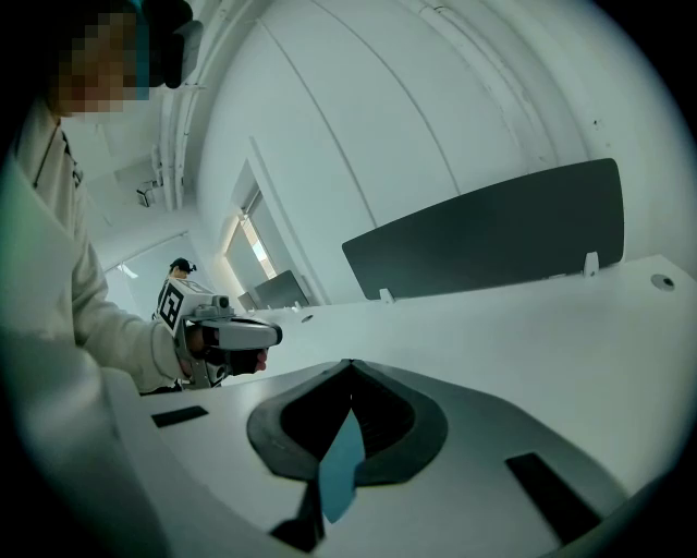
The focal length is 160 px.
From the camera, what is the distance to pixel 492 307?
311 millimetres

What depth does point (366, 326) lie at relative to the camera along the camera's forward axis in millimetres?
508

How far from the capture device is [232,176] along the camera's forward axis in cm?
96.1

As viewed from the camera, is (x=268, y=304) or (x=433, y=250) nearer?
(x=433, y=250)

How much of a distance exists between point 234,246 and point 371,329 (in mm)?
2186

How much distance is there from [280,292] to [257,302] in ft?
2.60

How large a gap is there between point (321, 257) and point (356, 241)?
0.35m

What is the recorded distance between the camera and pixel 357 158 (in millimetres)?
509

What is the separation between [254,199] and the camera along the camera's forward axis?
4.033ft

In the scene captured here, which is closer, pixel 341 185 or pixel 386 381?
pixel 386 381

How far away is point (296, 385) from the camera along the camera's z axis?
71mm

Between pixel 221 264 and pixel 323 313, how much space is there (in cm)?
251.2

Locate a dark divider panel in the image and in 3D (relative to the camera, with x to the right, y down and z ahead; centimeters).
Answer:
[490, 234], at (32.2, -10.7, 30.6)

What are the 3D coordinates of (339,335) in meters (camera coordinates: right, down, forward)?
(-0.042, 0.183, 0.534)

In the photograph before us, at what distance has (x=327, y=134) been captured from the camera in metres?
0.51

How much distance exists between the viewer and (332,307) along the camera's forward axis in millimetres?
790

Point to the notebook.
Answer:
(343, 472)

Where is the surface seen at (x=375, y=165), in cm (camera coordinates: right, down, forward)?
(8.0, -39.6, 49.1)

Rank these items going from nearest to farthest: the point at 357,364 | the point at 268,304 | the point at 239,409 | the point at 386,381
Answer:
the point at 239,409, the point at 386,381, the point at 357,364, the point at 268,304
